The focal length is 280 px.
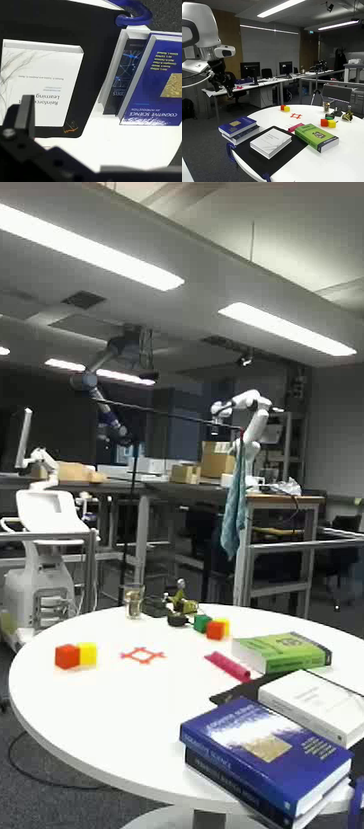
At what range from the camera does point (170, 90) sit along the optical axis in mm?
732

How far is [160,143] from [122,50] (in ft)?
1.50

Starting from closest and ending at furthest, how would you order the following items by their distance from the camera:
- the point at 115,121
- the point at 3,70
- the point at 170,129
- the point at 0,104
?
the point at 3,70, the point at 0,104, the point at 115,121, the point at 170,129

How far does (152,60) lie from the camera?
0.66 metres

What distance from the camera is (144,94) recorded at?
2.358 feet

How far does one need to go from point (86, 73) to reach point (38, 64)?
0.477 ft

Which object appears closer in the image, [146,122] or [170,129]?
[146,122]

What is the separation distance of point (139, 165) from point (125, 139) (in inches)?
6.56

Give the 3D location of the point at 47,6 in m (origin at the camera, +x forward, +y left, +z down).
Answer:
(0.573, 0.092, -0.181)

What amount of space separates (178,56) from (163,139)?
39.7cm

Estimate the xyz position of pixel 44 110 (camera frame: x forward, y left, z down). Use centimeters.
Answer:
(70.9, 12.2, 5.0)

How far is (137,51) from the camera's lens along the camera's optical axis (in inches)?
25.83

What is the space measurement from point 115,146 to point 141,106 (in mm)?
252

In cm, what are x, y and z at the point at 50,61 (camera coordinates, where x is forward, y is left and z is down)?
(62.0, 9.3, -6.8)

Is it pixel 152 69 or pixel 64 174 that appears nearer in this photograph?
pixel 64 174

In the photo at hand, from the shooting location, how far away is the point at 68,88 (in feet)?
2.24

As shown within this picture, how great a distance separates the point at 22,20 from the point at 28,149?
52.2cm

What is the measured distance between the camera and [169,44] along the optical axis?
0.64 metres

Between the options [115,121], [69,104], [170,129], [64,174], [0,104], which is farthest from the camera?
[170,129]

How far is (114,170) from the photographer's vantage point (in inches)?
3.60

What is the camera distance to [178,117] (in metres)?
0.80

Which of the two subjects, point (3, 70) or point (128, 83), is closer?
point (3, 70)

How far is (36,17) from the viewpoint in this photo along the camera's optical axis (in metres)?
0.58
